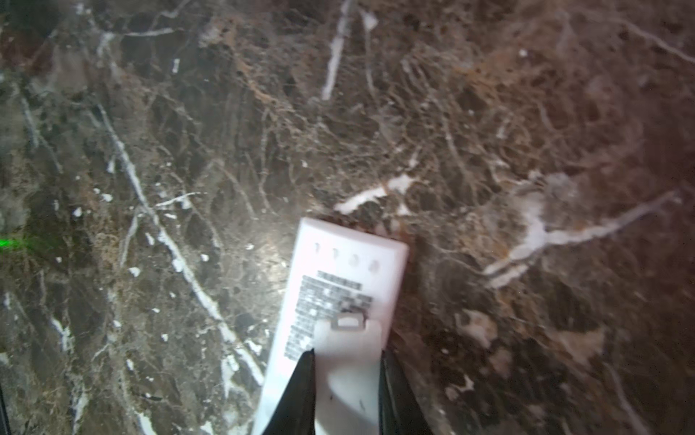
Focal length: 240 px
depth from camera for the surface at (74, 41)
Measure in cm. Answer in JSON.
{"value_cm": 18.6}
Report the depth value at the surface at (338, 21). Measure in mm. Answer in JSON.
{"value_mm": 128}
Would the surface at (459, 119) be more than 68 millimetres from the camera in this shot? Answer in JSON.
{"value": true}
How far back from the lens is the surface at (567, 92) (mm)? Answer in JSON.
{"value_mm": 99}
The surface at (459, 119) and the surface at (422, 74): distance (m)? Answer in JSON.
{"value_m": 0.027}
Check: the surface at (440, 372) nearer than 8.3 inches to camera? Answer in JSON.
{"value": true}
